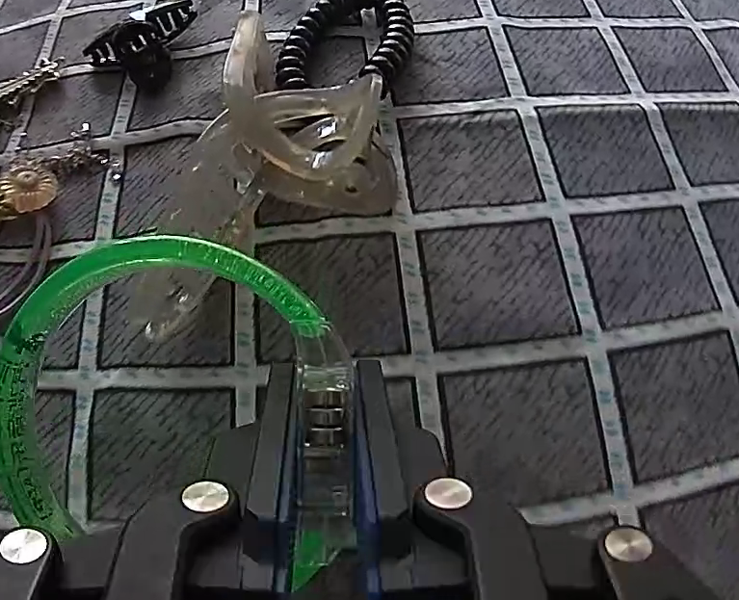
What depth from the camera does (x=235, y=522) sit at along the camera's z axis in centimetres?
7.5

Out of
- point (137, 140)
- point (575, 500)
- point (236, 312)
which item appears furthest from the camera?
point (137, 140)

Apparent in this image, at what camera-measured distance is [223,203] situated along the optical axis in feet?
0.478

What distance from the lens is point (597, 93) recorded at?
177 millimetres

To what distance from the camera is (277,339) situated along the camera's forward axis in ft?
0.476

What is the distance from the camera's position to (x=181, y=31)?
19.1 cm

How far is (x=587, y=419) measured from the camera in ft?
0.441

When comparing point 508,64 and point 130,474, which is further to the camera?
point 508,64

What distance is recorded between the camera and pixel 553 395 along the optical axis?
0.451 feet

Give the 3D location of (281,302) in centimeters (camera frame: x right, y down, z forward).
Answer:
(-1.8, 0.1, 12.0)

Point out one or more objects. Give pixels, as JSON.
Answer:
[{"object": "black coil hair tie", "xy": [346, 39]}, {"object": "green translucent bangle", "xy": [105, 308]}]

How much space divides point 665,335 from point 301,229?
10.2 centimetres

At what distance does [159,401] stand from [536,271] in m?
0.101

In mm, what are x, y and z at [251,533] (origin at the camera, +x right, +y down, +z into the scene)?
(-15, 31, 72)

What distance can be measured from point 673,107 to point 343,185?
118 mm

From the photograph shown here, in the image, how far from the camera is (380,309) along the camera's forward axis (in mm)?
148

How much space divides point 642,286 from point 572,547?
95 mm

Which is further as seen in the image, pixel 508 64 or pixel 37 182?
pixel 508 64
